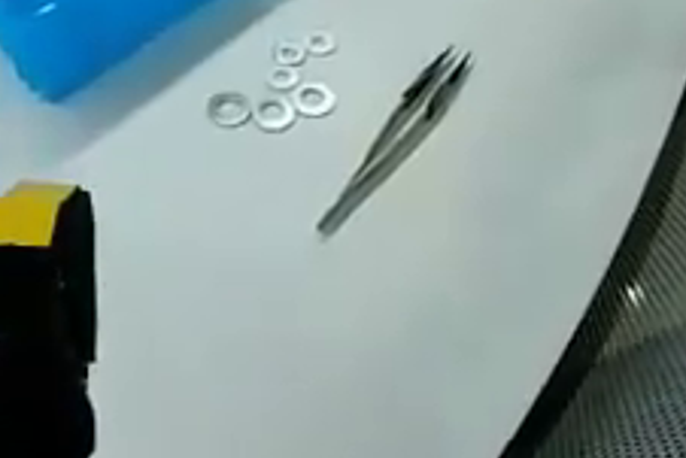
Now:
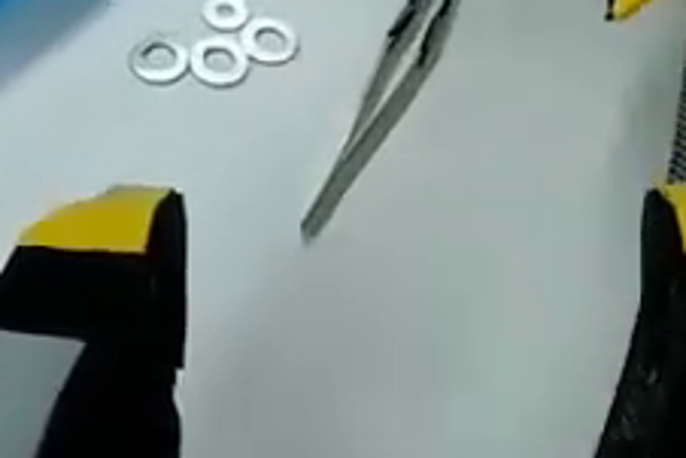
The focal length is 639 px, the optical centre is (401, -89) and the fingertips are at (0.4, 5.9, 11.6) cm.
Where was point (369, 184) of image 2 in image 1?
[376, 208]
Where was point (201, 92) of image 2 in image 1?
[258, 136]
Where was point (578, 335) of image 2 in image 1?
[525, 337]
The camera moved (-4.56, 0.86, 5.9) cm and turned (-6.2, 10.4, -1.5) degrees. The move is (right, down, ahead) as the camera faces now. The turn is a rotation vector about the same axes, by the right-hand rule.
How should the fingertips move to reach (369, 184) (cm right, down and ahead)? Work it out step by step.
Same point in image 1: (376, 208)
Lens distortion: large, but it has little effect on this depth
Without the rotation = (376, 208) rotated by (6.2, -10.4, 1.5) degrees = (254, 131)
Parallax in x = 254 - 369 = -115 px
Pixels from centre = 254 - 401 = -147 px
Depth = (focal length * move right - pixels from centre * move ahead) / parallax = (639 * (-4.56) - (-147) * 5.9) / (-115) = (-2913.84 - (-867.3)) / (-115) = -2046.54 / (-115) = 17.8 cm
Right of the camera: about -0.9 cm
Down from the camera: about 8.1 cm
From the fingertips = (right, down, depth) - fingertips = (-0.9, 8.1, 17.8) - (0.4, 5.9, 11.6) = (-1.3, 2.2, 6.2) cm
Between the fingers? no
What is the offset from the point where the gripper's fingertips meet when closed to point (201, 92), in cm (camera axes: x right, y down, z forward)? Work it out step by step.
Same point in image 1: (258, 136)
Lens distortion: large, but it has little effect on this depth
Without the rotation = (258, 136) rotated by (6.2, -10.4, 1.5) degrees = (131, 66)
Parallax in x = 131 - 201 = -70 px
Pixels from centre = 131 - 401 = -270 px
Depth = (focal length * move right - pixels from centre * move ahead) / parallax = (639 * (-4.56) - (-270) * 5.9) / (-70) = (-2913.84 - (-1593)) / (-70) = -1320.84 / (-70) = 18.9 cm
Right of the camera: about -6.3 cm
Down from the camera: about 5.7 cm
From the fingertips = (right, down, depth) - fingertips = (-6.3, 5.7, 18.9) - (0.4, 5.9, 11.6) = (-6.7, -0.2, 7.3) cm
Between the fingers? no
